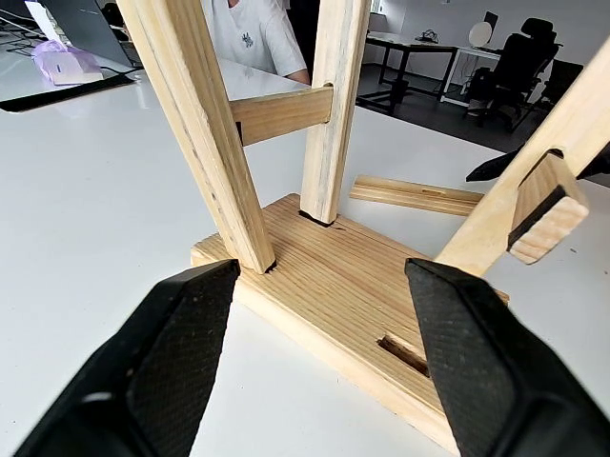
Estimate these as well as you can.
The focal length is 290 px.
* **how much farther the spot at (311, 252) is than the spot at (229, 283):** 6.4in
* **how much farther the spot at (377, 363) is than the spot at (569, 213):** 3.3in
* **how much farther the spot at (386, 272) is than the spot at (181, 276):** 6.7in
